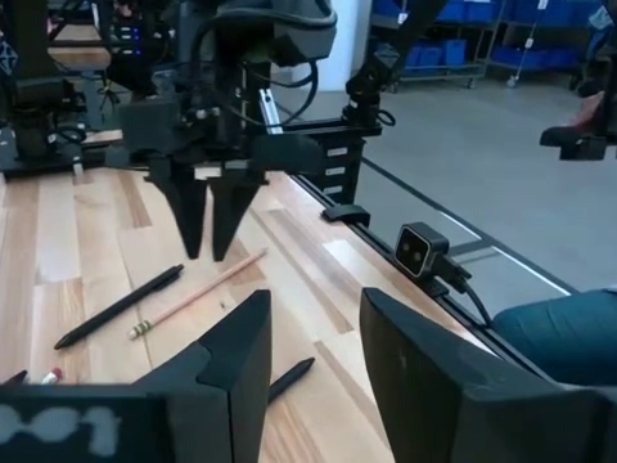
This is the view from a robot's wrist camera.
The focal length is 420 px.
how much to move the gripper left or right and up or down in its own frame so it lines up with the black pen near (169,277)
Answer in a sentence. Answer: To center the black pen near (169,277) on the tool axis, the gripper moves 12.7 centimeters to the left and 13.1 centimeters down.
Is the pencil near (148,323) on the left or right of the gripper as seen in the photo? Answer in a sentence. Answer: To grasp the pencil near (148,323), the jaws have to slide left.
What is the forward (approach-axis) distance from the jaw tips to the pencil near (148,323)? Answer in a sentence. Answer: In the pointing direction, the distance still to close between the jaws and the pencil near (148,323) is 22.6 centimeters.
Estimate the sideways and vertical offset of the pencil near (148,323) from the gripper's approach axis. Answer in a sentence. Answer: In the gripper's own frame, pointing the fingers straight at the pencil near (148,323) calls for a shift of 13.0 centimeters to the left and 14.6 centimeters down.
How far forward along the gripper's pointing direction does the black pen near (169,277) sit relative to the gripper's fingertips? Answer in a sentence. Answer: Measured along the approach axis, the fingertips are short of the black pen near (169,277) by 29.1 centimeters.
